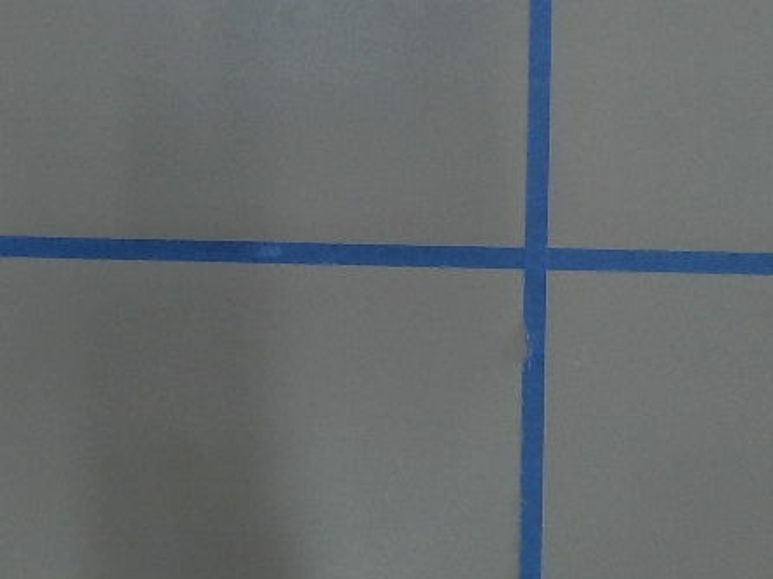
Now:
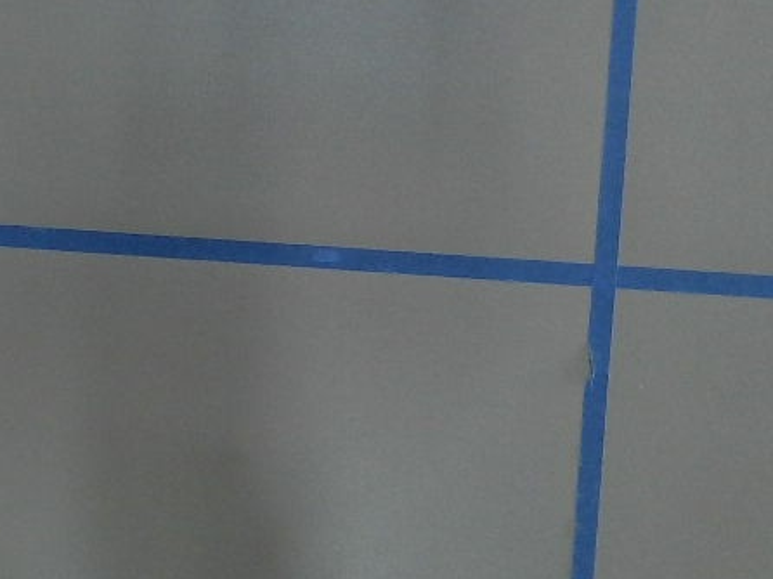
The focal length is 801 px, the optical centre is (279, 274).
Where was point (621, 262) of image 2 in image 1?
[550, 245]
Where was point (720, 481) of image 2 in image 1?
[658, 451]
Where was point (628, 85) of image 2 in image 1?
[547, 78]
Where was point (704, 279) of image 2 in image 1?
[631, 258]
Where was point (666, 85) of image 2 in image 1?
[583, 76]
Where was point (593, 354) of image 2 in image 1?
[529, 334]
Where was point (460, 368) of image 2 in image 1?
[402, 353]
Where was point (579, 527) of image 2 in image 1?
[525, 502]
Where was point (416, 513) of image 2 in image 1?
[367, 496]
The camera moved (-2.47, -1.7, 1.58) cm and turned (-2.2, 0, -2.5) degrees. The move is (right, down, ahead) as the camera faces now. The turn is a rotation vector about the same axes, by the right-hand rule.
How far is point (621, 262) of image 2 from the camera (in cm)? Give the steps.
Same point in image 1: (550, 245)
Lens distortion: small
With the camera's turn undone = (550, 245) rotated by (2.2, 0, 2.5) degrees = (552, 226)
Disparity in x = 552 - 621 = -69 px
Pixels from centre = 552 - 279 = 273 px
Depth = (focal length * move right - pixels from centre * move ahead) / disparity = (801 * (-2.47) - 273 * 1.58) / (-69) = (-1978.47 - 431.34) / (-69) = -2409.81 / (-69) = 34.9 cm
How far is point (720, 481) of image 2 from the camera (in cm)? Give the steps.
Same point in image 1: (658, 451)
Lens distortion: small
With the camera's turn undone = (658, 451) rotated by (2.2, 0, 2.5) degrees = (648, 435)
Disparity in x = 648 - 720 = -72 px
Pixels from centre = 648 - 279 = 369 px
Depth = (focal length * move right - pixels from centre * move ahead) / disparity = (801 * (-2.47) - 369 * 1.58) / (-72) = (-1978.47 - 583.02) / (-72) = -2561.49 / (-72) = 35.6 cm
